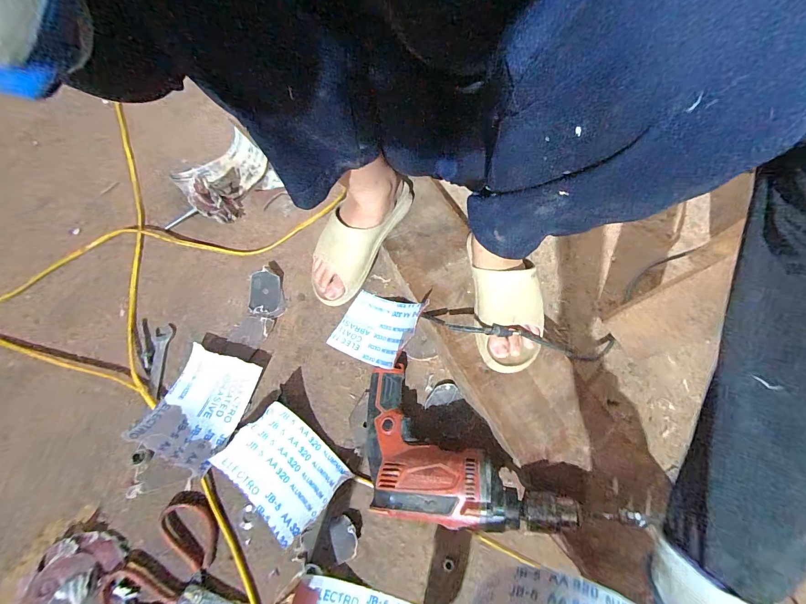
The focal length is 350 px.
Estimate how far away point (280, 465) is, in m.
0.412
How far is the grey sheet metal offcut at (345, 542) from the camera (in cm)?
42.1
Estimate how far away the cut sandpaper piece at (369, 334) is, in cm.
51.8
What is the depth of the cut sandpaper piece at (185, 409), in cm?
45.7
